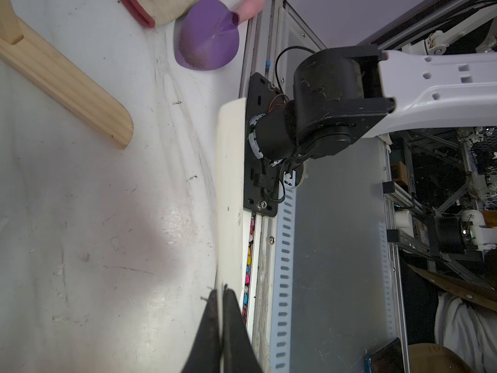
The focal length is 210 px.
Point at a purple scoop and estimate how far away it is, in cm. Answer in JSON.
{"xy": [209, 38], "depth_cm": 26.1}
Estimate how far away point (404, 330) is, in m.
0.515
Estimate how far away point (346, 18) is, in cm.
44.8
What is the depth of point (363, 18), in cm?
44.1
